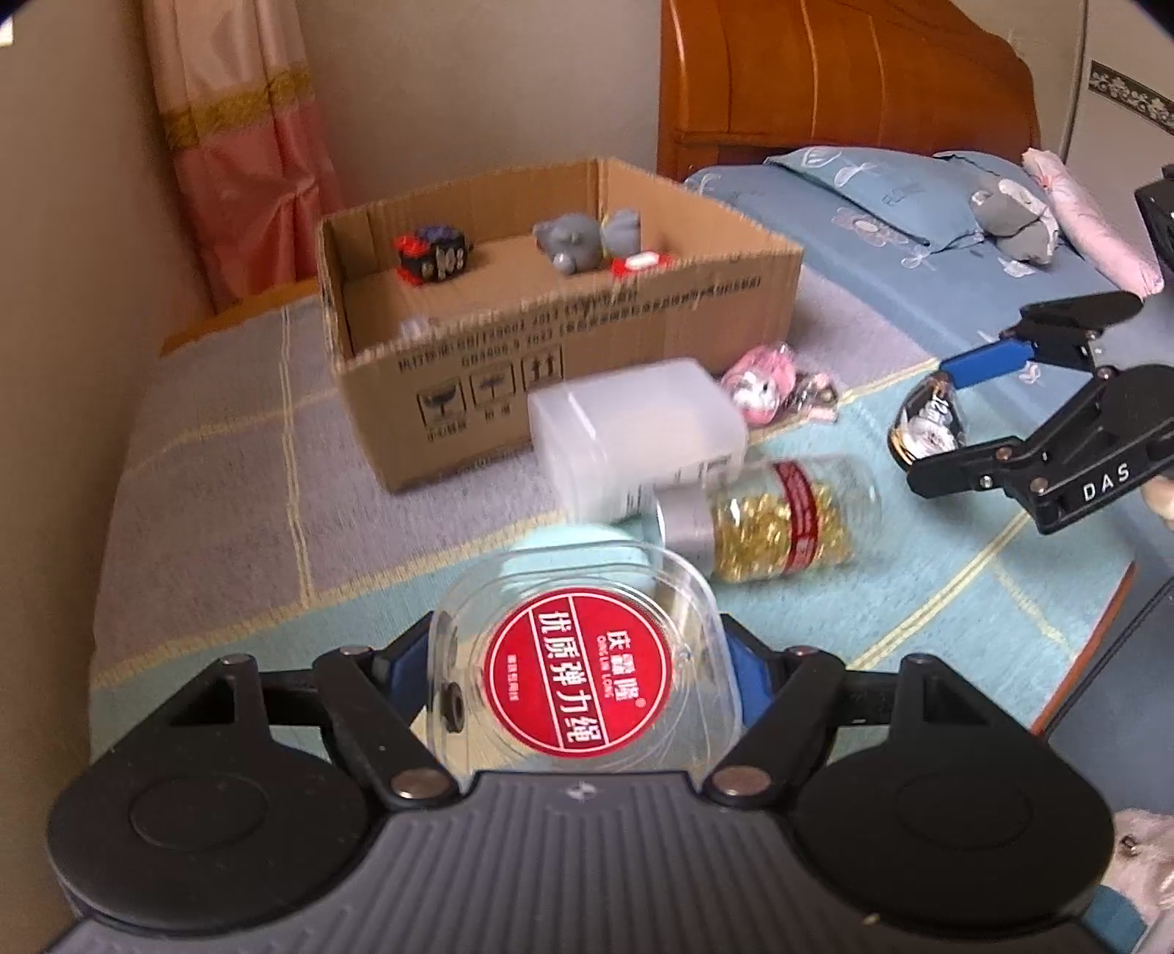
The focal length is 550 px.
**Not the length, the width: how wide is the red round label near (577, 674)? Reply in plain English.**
That'd be about 4.0 cm.

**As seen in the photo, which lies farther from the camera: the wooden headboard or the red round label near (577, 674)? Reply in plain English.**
I'd go with the wooden headboard.

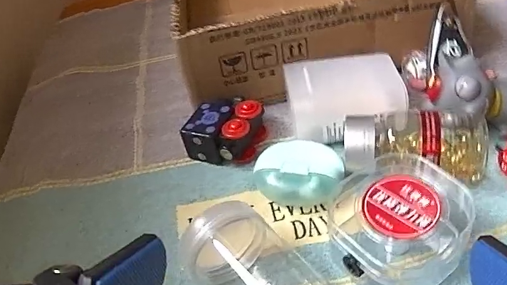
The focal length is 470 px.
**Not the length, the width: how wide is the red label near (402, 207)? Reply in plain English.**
That'd be about 4.3 cm.

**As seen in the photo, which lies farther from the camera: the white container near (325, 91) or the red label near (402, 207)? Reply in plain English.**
I'd go with the white container.

